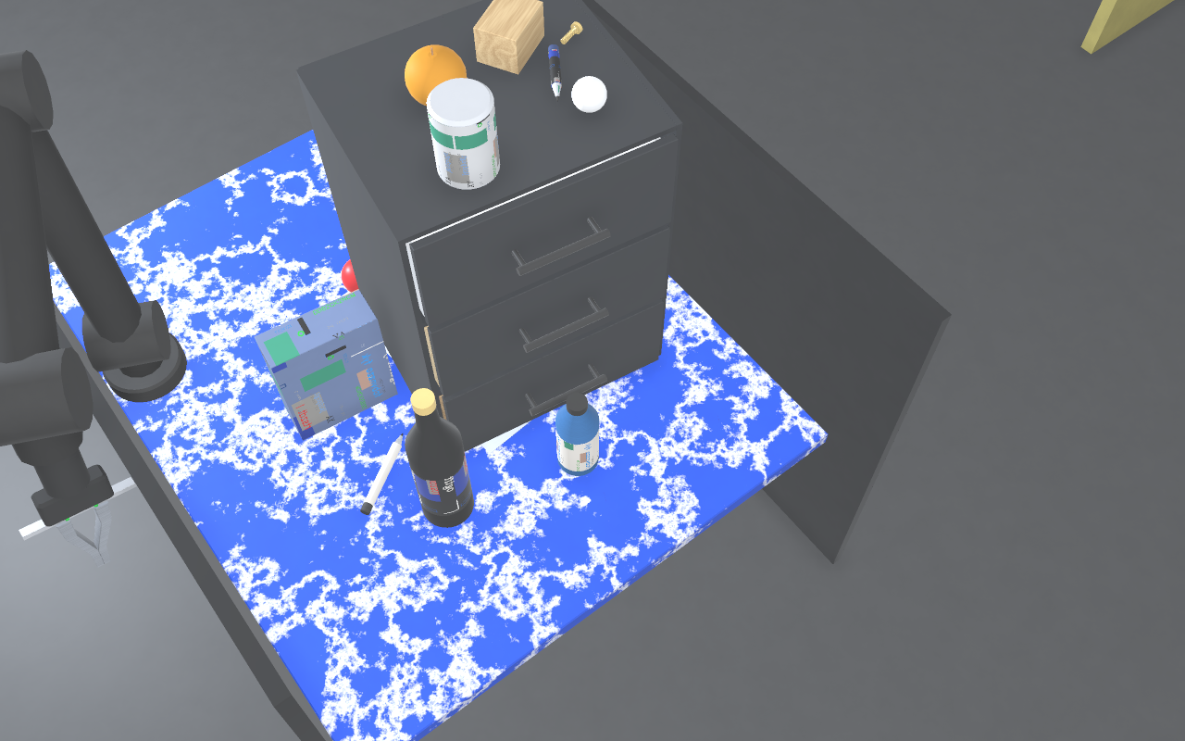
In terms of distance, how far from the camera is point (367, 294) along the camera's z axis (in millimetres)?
1763

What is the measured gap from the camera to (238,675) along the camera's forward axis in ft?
7.612

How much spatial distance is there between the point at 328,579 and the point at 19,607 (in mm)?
1139

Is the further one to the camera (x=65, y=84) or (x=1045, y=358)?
(x=65, y=84)

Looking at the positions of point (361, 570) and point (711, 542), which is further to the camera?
point (711, 542)

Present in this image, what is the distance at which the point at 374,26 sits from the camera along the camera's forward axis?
10.945 ft

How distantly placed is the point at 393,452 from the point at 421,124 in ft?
1.768

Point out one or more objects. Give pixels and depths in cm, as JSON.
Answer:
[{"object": "marker", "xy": [381, 476], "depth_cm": 169.9}]

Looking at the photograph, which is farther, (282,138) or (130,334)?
(282,138)

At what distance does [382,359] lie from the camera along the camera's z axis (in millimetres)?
1700

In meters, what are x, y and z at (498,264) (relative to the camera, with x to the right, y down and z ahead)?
(-0.115, -0.129, 1.406)

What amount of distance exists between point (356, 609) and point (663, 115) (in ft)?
2.594

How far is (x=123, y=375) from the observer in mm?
1768

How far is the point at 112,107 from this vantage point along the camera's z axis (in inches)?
124.48

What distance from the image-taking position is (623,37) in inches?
78.90

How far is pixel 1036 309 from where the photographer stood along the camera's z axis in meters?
2.802

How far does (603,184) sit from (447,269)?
0.699ft

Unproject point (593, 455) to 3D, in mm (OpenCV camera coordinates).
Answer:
(2, 124, 1683)
